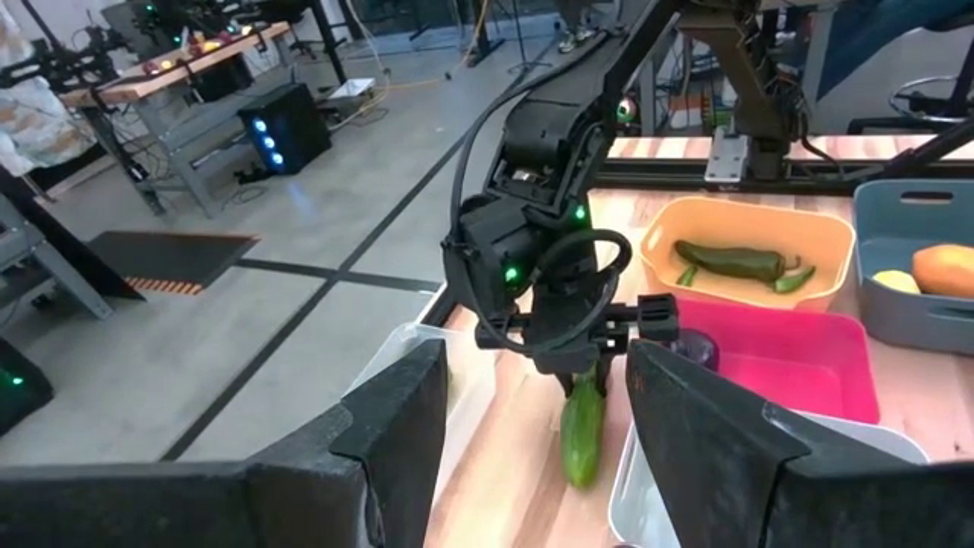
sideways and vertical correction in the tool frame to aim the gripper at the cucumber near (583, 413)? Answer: 7.4 cm to the right / 21.8 cm down
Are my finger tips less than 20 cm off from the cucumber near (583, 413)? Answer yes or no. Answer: no
